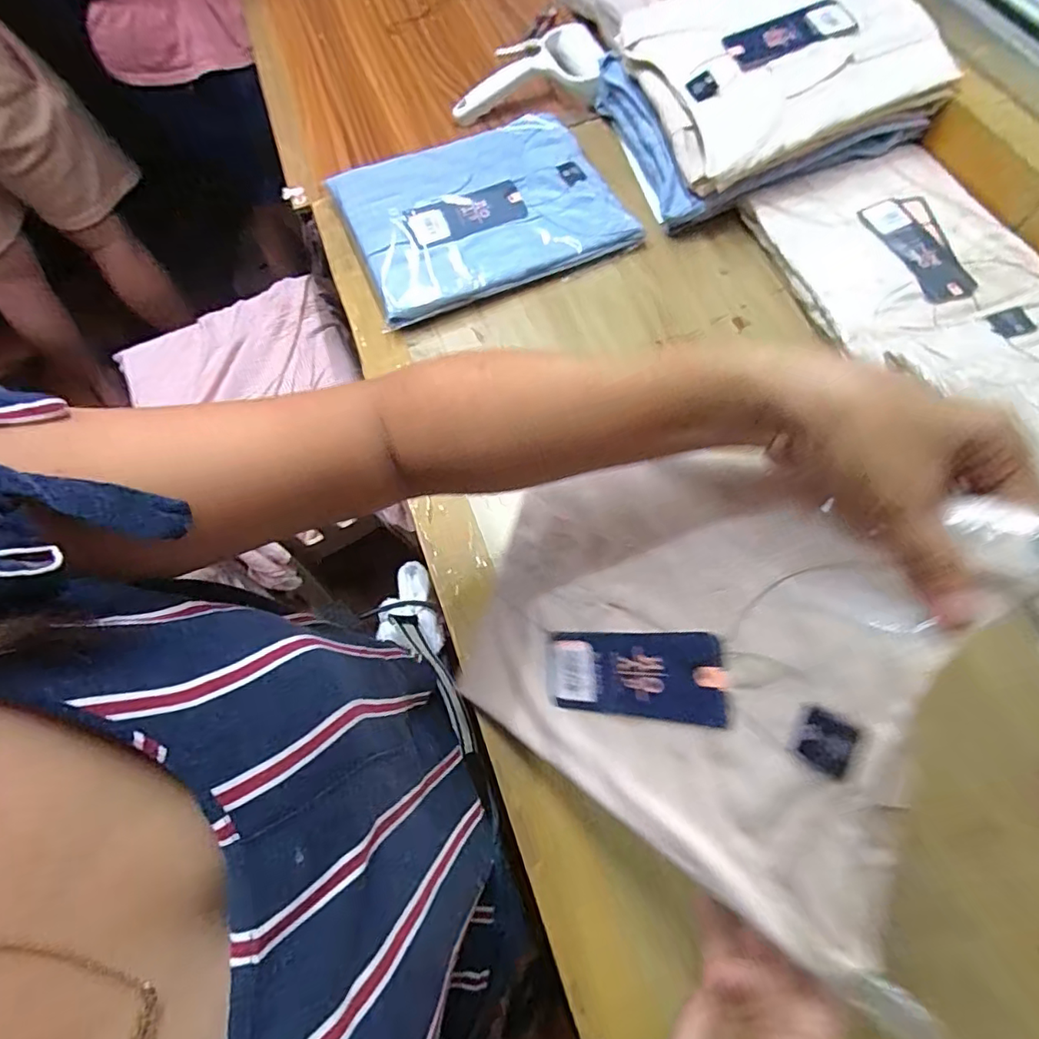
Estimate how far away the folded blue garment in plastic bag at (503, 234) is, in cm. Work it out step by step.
Edges: (359, 255), (598, 172)
Physical size ≈ 25.8 cm
Apparent size = sqrt((598 - 359)^2 + (255 - 172)^2) = 253 px
Focal length ≈ 550 px
Depth = focal length * physical size / apparent size = 550 * 25.8 / 253 = 56.1 cm
